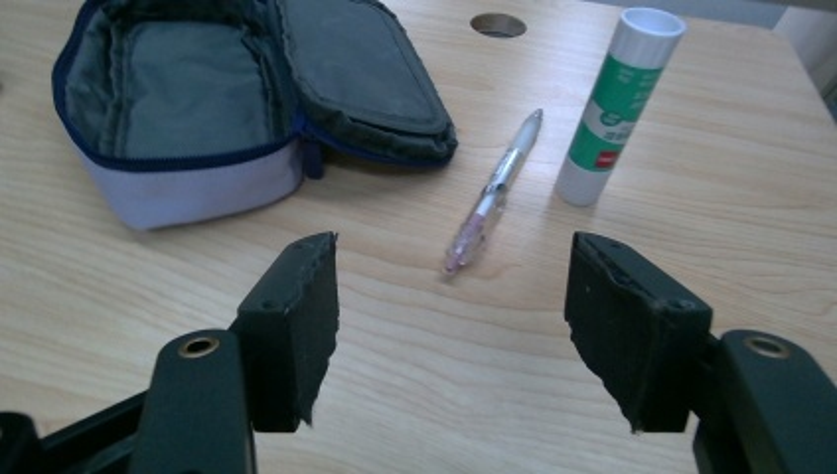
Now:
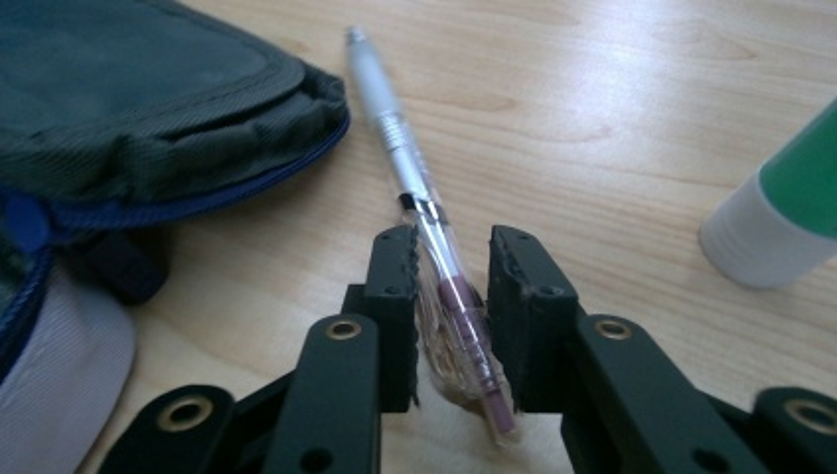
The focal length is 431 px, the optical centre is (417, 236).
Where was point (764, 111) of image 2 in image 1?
hidden
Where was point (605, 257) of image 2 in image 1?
[509, 197]
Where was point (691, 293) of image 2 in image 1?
[550, 210]
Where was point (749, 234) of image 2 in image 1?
[569, 177]
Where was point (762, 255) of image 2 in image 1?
[576, 187]
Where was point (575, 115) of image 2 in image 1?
[493, 135]
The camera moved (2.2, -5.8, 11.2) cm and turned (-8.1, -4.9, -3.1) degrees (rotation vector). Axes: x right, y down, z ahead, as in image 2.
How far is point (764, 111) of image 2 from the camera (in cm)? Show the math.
Match in image 1: hidden, so can't triangulate
Depth by eye ~ 14.8 cm
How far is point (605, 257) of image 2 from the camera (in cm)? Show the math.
Match in image 1: (509, 197)
Lens distortion: small
Corrected for the turn = (509, 197) rotated by (8.1, 4.9, 3.1) degrees = (555, 139)
Parallax in y = 139 - 257 = -118 px
Pixels from centre = 139 - 236 = -97 px
Depth = (focal length * move down - pixels from centre * move ahead) / parallax = (431 * (-5.8) - (-97) * 11.2) / (-118) = (-2499.8 - (-1086.4)) / (-118) = -1413.4 / (-118) = 12.0 cm
